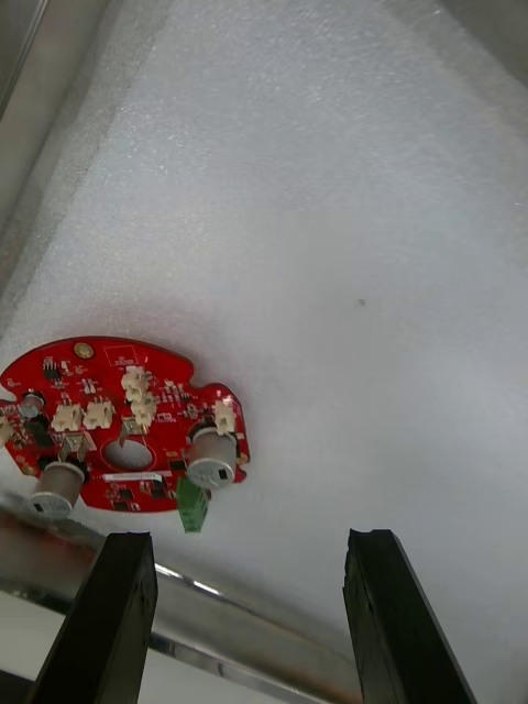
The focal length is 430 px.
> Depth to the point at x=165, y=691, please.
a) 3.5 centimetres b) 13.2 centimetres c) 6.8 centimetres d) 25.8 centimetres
d)
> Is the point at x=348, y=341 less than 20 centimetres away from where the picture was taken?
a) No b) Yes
b)
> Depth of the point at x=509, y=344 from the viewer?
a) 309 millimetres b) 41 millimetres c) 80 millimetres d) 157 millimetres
d)
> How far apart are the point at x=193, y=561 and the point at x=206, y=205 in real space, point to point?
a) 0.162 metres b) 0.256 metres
a)
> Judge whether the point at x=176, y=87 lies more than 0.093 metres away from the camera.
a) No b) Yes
b)
